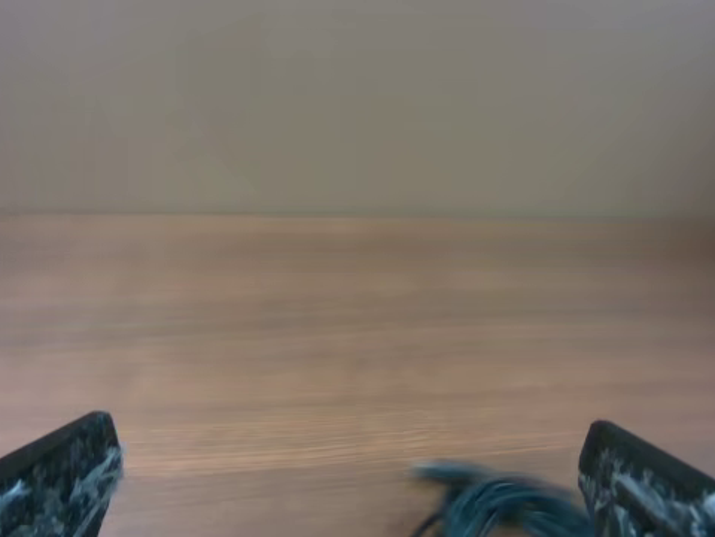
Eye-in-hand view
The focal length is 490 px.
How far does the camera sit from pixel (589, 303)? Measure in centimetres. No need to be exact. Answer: 50 cm or so.
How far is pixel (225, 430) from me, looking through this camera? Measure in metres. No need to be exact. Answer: I'd say 0.31 m.
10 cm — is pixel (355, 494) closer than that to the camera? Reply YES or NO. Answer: NO.
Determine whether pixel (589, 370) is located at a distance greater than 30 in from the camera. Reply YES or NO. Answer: NO.
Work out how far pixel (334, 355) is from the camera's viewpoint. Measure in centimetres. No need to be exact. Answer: That's 39 cm.
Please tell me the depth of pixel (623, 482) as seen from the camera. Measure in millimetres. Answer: 81 mm from the camera.
